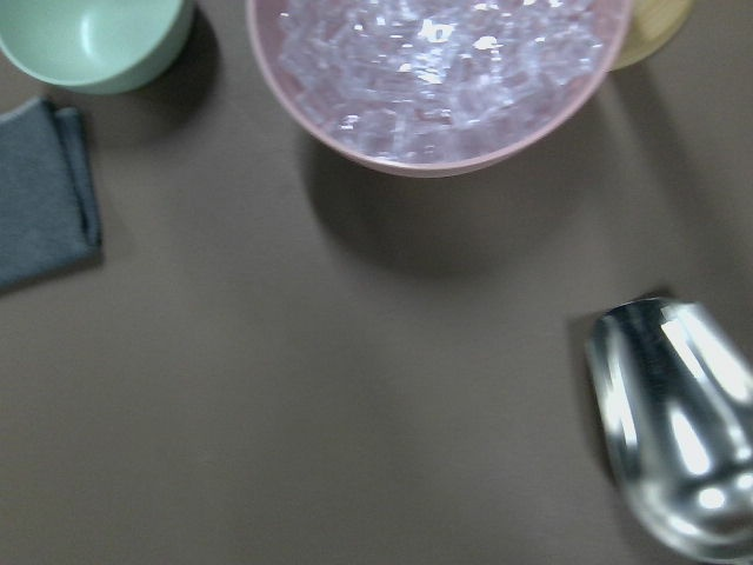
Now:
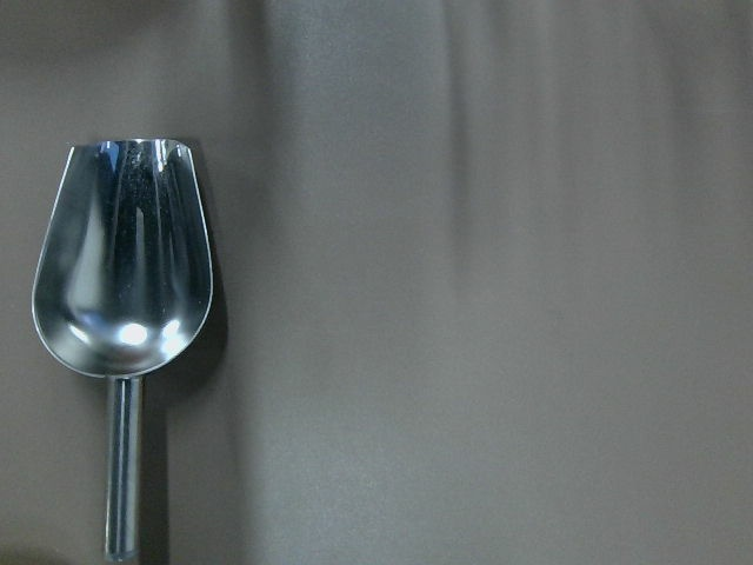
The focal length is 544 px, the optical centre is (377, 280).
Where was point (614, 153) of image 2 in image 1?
out of view
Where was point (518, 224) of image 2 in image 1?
out of view
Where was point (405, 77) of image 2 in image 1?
out of view
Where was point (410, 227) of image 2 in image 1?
out of view
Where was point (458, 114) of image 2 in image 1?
out of view
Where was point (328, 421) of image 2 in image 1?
out of view
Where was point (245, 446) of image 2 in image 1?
out of view
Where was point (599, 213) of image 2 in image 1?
out of view
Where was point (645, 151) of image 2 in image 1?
out of view
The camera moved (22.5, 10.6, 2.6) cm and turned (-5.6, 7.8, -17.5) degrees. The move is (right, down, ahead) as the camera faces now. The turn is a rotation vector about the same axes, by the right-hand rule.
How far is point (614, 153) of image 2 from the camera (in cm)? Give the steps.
In image 1: out of view, so can't triangulate
Estimated depth ≈ 36.2 cm
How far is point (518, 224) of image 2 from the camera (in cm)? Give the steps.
In image 1: out of view, so can't triangulate
Estimated depth ≈ 35.6 cm
